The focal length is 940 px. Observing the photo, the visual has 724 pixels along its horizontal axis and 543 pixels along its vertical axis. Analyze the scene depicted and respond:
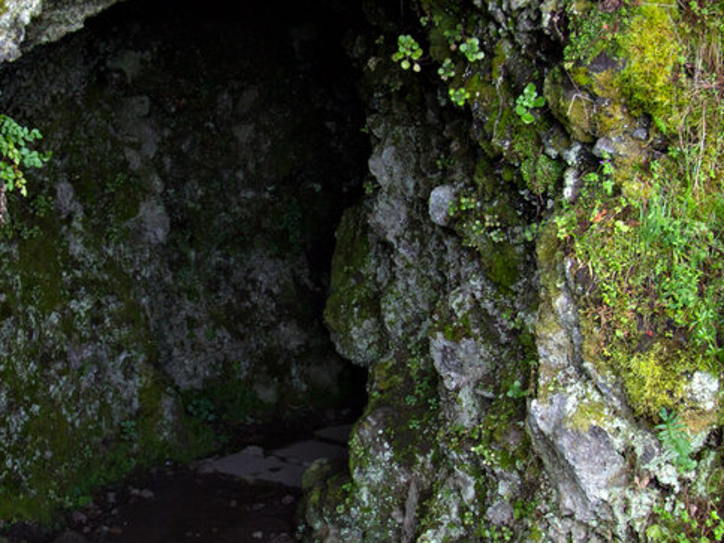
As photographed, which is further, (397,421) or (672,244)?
(397,421)

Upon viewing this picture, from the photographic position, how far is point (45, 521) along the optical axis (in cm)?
599

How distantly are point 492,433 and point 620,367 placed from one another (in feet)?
2.80

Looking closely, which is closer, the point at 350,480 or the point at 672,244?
the point at 672,244

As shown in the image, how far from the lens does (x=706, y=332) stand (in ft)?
12.7

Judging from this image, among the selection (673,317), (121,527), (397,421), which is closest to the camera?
(673,317)

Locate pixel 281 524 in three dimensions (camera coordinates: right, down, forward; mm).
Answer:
(-568, 1769, 6352)

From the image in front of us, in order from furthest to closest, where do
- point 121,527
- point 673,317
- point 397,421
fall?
point 121,527, point 397,421, point 673,317

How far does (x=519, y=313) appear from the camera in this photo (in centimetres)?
453

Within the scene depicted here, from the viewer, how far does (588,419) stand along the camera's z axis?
3998 millimetres

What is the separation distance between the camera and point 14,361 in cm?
612

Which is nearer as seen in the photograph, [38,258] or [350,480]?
[350,480]

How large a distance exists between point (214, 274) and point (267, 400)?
123cm

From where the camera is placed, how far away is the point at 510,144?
4.52 m

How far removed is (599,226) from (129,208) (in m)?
4.65

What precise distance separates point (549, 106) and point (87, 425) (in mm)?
4215

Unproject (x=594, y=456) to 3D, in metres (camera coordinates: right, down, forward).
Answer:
(0.96, 0.79, 3.97)

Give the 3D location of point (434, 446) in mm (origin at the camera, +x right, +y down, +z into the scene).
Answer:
(377, 955, 5035)

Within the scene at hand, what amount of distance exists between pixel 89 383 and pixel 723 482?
4683mm

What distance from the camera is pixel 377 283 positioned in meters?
5.92

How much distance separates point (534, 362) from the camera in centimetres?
435

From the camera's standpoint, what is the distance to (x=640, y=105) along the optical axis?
4.15 meters

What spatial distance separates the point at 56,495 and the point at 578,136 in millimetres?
4217
